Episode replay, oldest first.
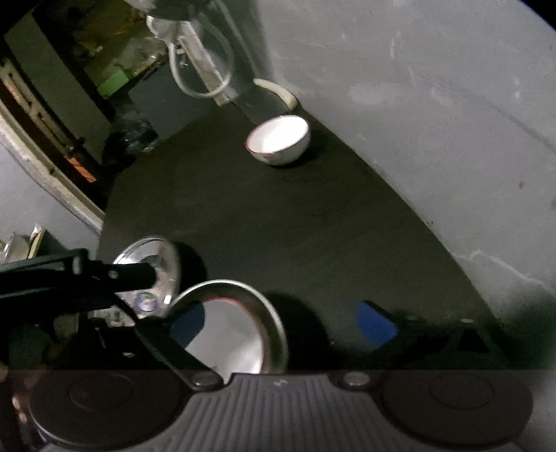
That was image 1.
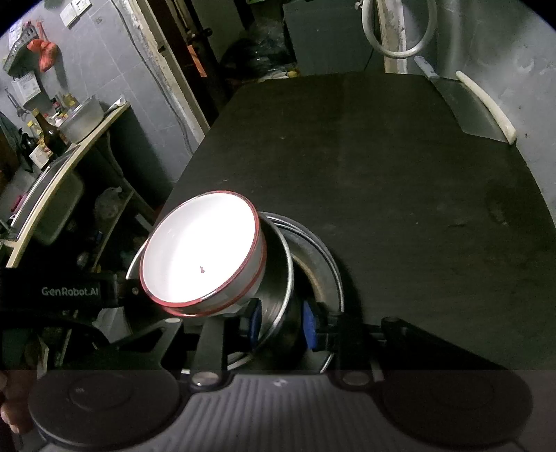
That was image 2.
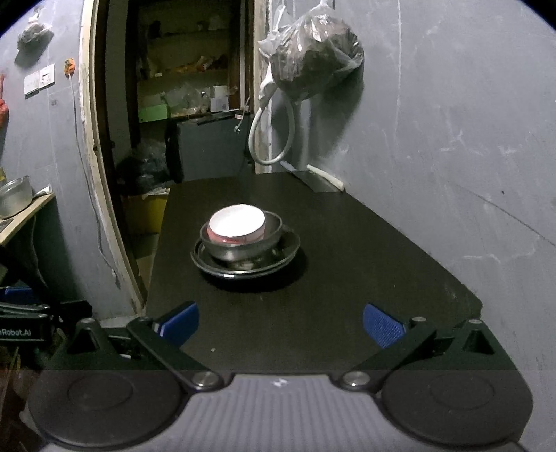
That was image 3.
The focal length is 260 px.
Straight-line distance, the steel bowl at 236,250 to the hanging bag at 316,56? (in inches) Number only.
19.2
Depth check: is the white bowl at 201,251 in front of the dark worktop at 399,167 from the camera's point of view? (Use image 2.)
yes
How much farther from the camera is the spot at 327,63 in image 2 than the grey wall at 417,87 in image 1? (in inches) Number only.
30.8
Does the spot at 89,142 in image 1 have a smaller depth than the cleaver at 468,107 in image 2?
no
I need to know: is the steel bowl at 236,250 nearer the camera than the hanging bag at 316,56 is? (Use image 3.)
yes
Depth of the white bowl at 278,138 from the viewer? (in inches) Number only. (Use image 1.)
13.7
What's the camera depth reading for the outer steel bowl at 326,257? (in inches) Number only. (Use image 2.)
6.9
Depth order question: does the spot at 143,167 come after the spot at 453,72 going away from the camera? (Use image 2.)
yes
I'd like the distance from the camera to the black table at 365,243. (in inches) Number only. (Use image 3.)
18.7
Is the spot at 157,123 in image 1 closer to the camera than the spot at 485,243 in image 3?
no
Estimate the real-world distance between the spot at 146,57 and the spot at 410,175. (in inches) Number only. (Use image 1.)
81.2
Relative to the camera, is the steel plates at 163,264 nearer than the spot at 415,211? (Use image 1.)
no
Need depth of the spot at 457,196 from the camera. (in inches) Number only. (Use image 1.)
6.3
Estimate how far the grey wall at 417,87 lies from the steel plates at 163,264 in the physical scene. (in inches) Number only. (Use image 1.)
12.4
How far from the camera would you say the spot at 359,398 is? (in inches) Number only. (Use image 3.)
1.8
